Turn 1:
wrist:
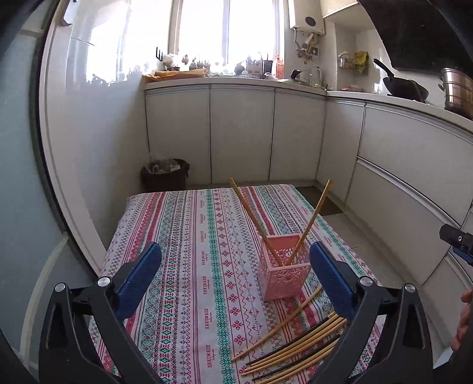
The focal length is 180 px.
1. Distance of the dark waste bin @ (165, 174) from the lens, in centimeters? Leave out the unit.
85.4
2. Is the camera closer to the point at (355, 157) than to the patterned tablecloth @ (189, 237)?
No.
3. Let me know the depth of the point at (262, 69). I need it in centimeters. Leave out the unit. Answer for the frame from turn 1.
130.2
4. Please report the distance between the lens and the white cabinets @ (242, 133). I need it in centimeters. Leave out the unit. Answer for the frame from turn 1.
107.5
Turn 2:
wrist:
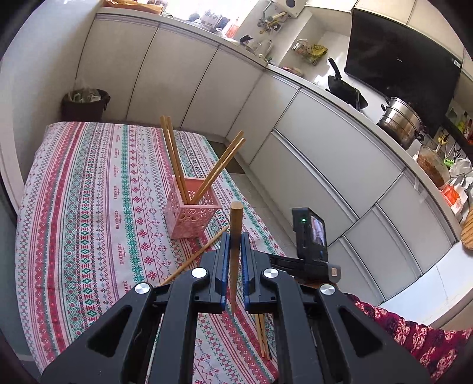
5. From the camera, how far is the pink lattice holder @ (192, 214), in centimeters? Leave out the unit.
29.4
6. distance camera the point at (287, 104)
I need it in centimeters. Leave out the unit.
95.5
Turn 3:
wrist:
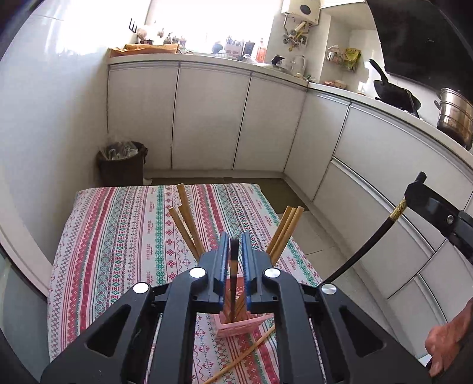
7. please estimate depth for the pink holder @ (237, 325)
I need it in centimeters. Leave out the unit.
17.3
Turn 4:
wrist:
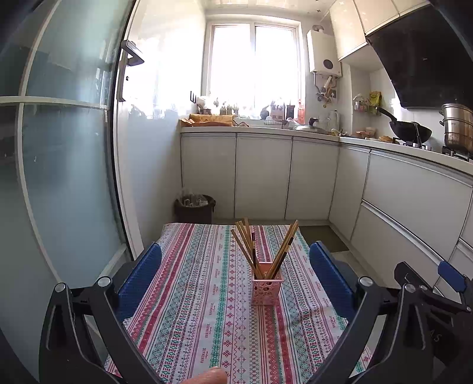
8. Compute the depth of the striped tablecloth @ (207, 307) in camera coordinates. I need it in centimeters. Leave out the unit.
39.5
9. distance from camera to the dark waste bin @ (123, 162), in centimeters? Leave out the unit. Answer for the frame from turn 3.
68.9
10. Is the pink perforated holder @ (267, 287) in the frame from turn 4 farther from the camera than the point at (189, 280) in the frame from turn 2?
Yes.
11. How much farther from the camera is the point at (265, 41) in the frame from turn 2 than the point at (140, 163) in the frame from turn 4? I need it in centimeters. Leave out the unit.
55.5
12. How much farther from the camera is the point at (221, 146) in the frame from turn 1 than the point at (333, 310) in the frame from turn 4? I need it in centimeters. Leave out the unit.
73.8
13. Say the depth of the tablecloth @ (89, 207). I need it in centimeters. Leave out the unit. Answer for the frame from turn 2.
26.2
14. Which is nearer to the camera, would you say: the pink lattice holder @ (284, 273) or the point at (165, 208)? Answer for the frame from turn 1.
pink lattice holder @ (284, 273)
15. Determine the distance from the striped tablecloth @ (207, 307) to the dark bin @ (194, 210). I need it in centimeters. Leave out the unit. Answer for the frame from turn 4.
73.8
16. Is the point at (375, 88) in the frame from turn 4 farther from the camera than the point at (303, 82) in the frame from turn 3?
Yes.
